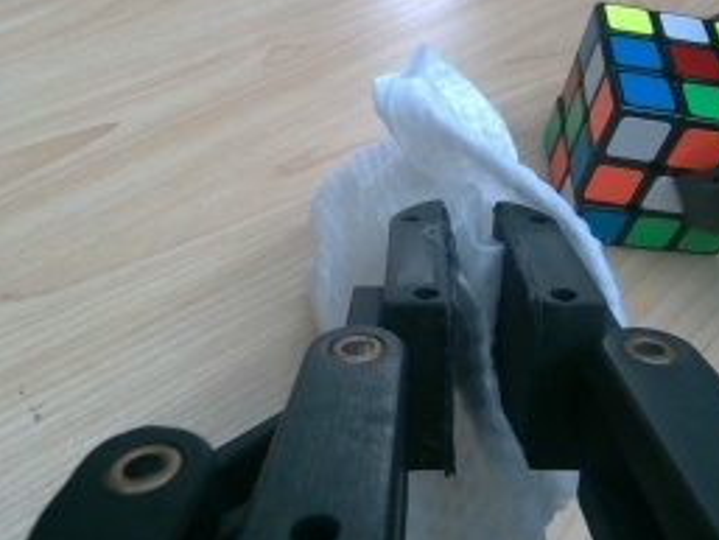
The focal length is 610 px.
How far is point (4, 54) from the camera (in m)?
0.235
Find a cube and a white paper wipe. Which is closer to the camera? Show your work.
Cube: at (672, 102), depth ~ 16.9 cm
White paper wipe: at (479, 510), depth ~ 9.3 cm
Comparison: 9.3 < 16.9
Closer: white paper wipe
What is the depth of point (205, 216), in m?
0.197
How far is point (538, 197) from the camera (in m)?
0.107
